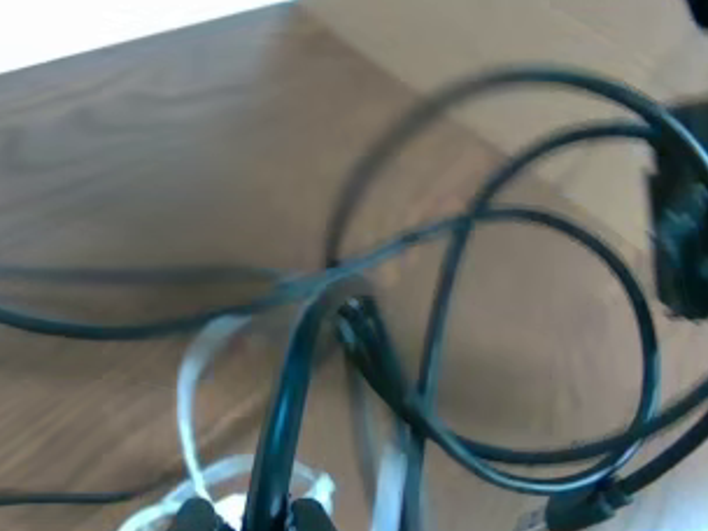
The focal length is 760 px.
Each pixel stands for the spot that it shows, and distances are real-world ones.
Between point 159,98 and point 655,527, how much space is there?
53.5 cm

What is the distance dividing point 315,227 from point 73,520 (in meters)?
0.35

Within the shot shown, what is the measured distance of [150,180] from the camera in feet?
1.91

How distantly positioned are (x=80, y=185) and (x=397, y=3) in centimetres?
53.8

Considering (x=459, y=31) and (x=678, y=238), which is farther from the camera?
(x=459, y=31)

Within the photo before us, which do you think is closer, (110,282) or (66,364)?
(66,364)

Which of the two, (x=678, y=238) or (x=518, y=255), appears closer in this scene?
(x=678, y=238)

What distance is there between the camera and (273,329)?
0.53 metres

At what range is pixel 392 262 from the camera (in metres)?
0.67

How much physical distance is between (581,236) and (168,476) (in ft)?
2.05

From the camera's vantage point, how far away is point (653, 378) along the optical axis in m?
0.73

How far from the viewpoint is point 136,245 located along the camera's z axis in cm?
52.2

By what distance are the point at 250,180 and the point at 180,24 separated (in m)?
0.25

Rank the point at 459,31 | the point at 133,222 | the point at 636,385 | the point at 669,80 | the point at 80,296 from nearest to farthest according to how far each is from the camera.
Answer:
the point at 80,296 → the point at 133,222 → the point at 636,385 → the point at 669,80 → the point at 459,31

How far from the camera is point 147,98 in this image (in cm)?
66.9

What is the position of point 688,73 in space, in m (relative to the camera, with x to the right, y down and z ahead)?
(0.348, -0.203, 0.851)

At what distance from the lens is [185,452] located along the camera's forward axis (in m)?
0.42

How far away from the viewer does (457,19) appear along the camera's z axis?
3.012ft

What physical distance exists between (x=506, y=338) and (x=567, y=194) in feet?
1.11

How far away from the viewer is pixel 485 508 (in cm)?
50.8

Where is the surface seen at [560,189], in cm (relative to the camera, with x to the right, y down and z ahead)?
(24.2, -9.0, 94.7)

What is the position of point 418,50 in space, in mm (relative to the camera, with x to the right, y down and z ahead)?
(74, -265, 951)

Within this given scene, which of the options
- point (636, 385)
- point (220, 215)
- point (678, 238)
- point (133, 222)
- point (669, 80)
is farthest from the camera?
point (669, 80)
